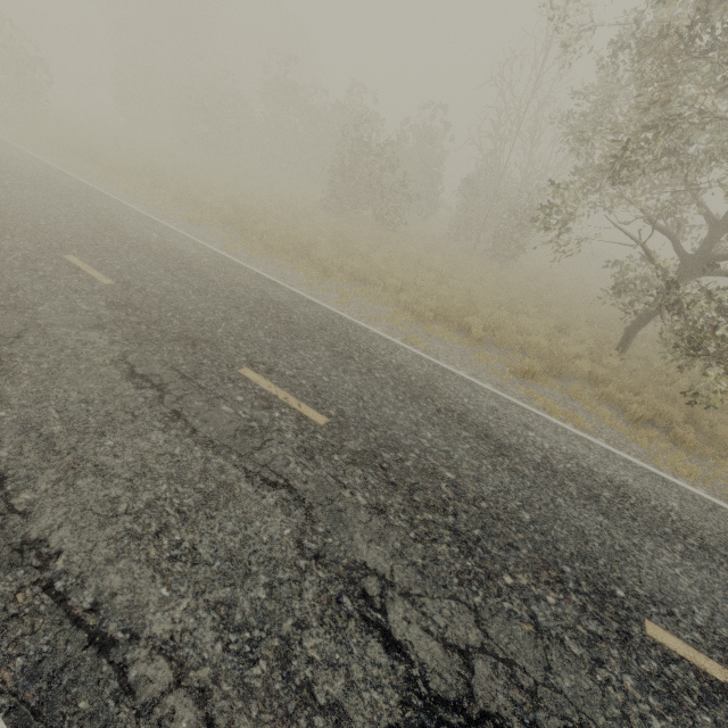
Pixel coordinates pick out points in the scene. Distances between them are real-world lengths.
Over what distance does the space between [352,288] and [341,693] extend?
9.58 metres

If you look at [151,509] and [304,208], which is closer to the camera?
[151,509]

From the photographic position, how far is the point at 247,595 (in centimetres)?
304

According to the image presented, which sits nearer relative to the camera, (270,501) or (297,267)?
(270,501)

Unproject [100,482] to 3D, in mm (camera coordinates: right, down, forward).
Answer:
(-2563, 1157, 3543)

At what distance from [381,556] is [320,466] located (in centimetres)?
123

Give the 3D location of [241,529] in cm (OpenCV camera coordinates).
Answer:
(-117, 159, 349)

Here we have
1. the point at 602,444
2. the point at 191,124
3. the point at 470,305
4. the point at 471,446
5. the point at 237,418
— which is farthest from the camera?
the point at 191,124

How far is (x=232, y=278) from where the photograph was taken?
8695 millimetres

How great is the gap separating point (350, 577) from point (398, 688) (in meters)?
0.87

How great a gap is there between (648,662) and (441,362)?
5.67 meters

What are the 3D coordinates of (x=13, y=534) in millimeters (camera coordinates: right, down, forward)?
(-2903, 1407, 3012)

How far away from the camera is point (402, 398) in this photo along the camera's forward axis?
6.11 m

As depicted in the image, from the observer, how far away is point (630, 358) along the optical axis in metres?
12.1

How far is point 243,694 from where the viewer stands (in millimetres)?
2533

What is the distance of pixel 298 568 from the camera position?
3318mm

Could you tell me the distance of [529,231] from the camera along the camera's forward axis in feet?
63.7

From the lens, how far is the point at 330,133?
27.5 m

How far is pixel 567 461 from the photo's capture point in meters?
5.87

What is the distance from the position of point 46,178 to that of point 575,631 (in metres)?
17.0

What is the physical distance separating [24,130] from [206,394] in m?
22.9

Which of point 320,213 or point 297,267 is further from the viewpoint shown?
point 320,213

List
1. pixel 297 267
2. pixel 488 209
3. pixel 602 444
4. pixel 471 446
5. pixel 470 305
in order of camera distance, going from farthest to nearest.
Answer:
1. pixel 488 209
2. pixel 297 267
3. pixel 470 305
4. pixel 602 444
5. pixel 471 446
